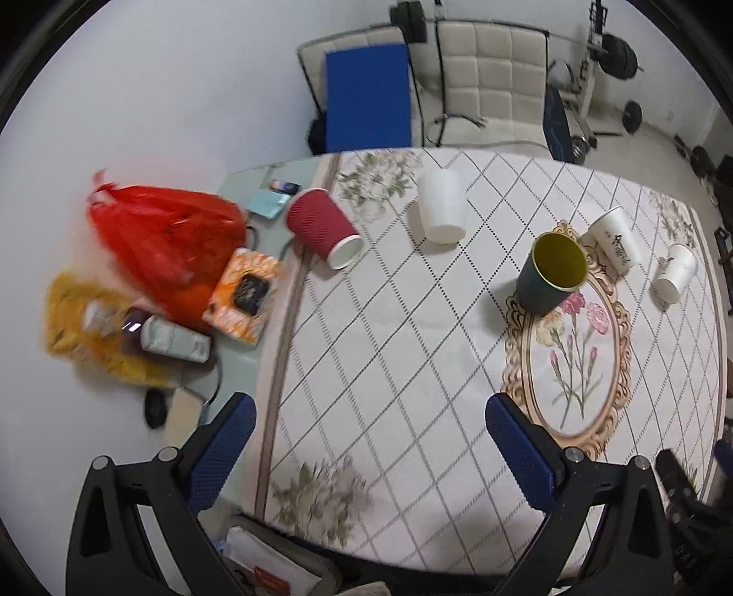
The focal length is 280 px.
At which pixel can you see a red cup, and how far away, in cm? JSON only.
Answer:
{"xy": [323, 227], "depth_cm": 38.9}

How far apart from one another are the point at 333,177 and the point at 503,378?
0.459m

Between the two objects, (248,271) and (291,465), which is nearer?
(291,465)

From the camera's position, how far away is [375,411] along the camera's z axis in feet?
1.174

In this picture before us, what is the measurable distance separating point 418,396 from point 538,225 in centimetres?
32.5

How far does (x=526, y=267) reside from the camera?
0.288m

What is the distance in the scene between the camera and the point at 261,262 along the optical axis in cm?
41.2

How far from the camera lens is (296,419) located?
0.378m

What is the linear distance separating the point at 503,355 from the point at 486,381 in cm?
4.2

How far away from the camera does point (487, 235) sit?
395 millimetres

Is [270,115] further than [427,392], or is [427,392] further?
[270,115]

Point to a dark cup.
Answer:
[552,275]

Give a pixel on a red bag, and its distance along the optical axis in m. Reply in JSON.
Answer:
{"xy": [165, 248], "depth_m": 0.370}

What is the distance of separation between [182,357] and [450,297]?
0.427m

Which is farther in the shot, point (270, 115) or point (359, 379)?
point (270, 115)

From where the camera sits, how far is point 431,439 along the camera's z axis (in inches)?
12.99

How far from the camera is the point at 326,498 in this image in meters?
0.331

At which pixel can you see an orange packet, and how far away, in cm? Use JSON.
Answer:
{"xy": [245, 294], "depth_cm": 40.1}

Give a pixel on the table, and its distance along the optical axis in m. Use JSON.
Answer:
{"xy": [412, 367], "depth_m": 0.365}

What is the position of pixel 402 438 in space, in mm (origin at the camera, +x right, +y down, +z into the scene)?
(44, 165, 339)

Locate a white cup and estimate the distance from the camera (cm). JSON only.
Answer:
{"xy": [442, 206], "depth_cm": 37.1}

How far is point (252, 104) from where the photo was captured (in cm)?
63.7

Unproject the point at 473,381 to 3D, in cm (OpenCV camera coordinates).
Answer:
(13.6, 9.0, 34.0)
